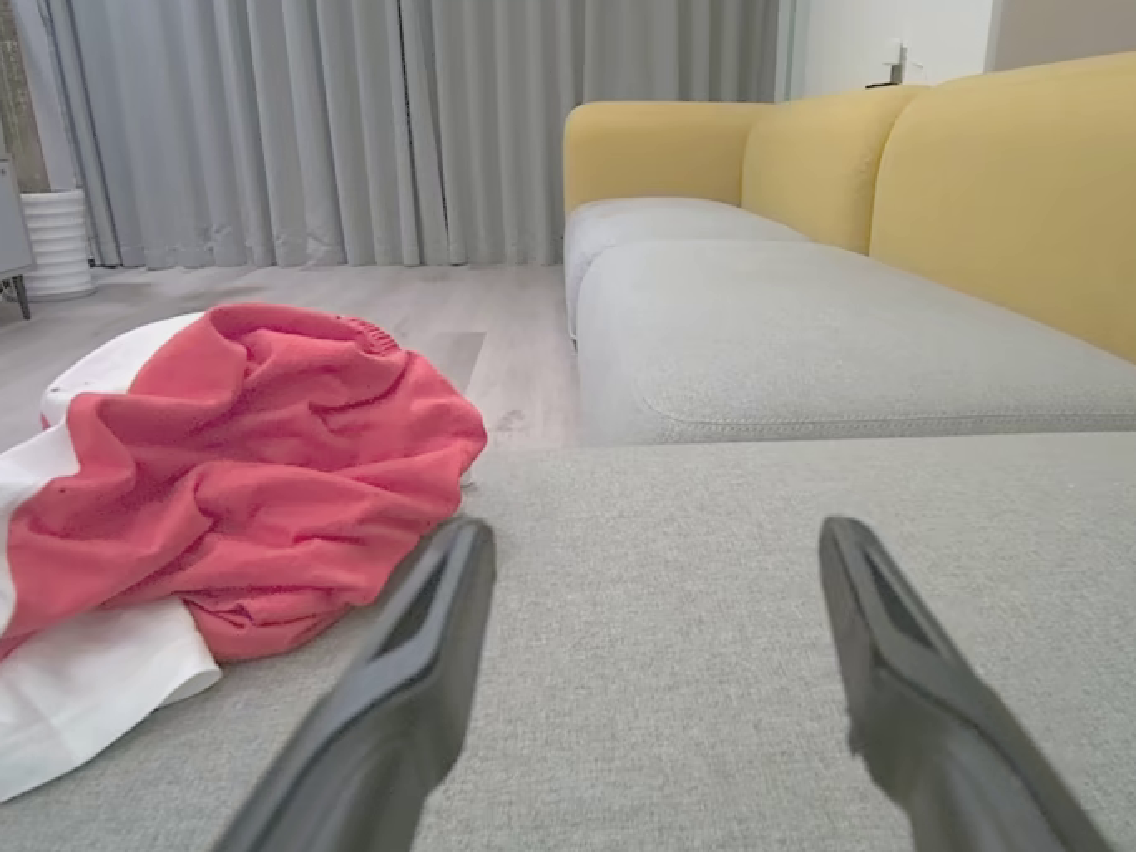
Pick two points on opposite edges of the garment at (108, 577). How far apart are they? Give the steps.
True span: about 9.7 cm
Edge pixels: (27, 442), (180, 695)
Apparent span = sqrt((180 - 27)^2 + (695 - 442)^2) = 296 px
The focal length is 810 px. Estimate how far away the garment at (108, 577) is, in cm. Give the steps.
Depth = focal length * true span / apparent span = 810 * 9.7 / 296 = 26.5 cm
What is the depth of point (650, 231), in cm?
183.0
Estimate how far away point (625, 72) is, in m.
3.539
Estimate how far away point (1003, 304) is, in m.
1.191
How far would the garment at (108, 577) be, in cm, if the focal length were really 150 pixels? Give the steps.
Depth = focal length * true span / apparent span = 150 * 9.7 / 296 = 4.9 cm
